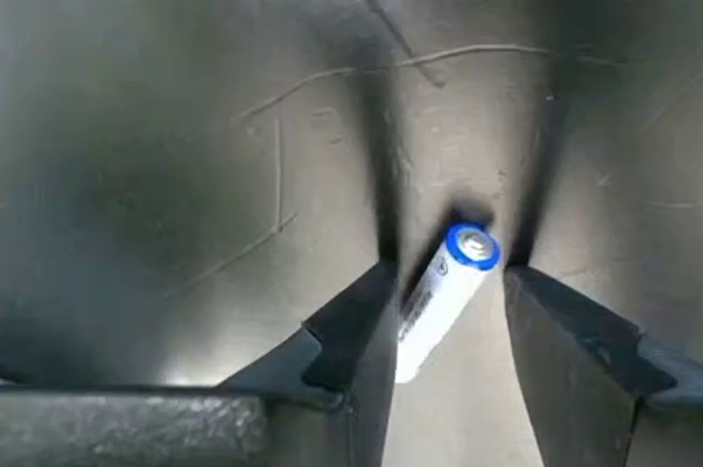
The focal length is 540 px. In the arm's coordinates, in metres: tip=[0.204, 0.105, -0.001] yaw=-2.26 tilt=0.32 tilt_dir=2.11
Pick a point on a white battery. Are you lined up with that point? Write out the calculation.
White battery: at (440, 286)
Where the gripper would land: (455, 290)
Gap right in the image ~ -0.004 m
Gap up in the image ~ 0.005 m
Image right, in the arm's axes = (cos(yaw), sin(yaw)) = (cos(-2.26), sin(-2.26)) = (-0.636, -0.772)
Image up, in the arm's axes = (-sin(yaw), cos(yaw)) = (0.772, -0.636)
Move = gap right * image right + gap up * image up = -0.004 * (-0.636, -0.772) + 0.005 * (0.772, -0.636) = (0.006, 0.000) m
Goal = tip + move = (0.204, 0.105) + (0.006, 0.000) = (0.210, 0.105) m
Distance to move = sqrt(0.006**2 + 0.000**2) = 0.006 m
Lined up (within 0.02 m)? 0.006 < 0.02, so yes
